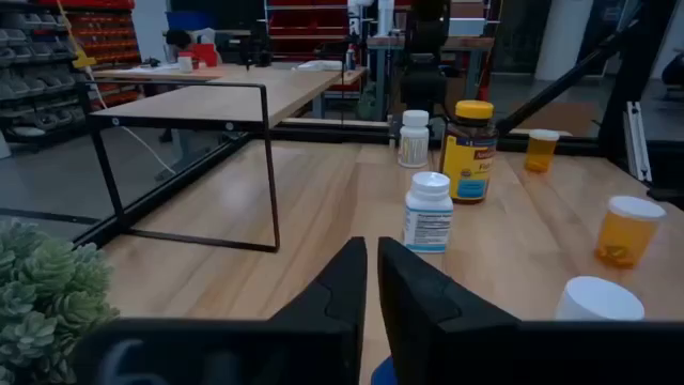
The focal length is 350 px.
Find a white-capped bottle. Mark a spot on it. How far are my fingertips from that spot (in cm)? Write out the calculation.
Where the fingertips would meet: at (376, 256), depth ~ 11.0 cm
White-capped bottle: at (429, 201), depth ~ 36.0 cm
Ahead = object depth - fingertip depth = 36.0 - 11.0 = 25.0 cm
Right of the fingertips ~ 7.8 cm
Down from the fingertips ~ -1.3 cm
Total distance = sqrt(ahead**2 + right**2 + down**2) = sqrt(25.0**2 + 7.8**2 + (-1.3)**2) = 26.2 cm
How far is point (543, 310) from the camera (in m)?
0.313
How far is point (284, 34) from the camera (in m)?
2.169
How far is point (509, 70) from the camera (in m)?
5.235
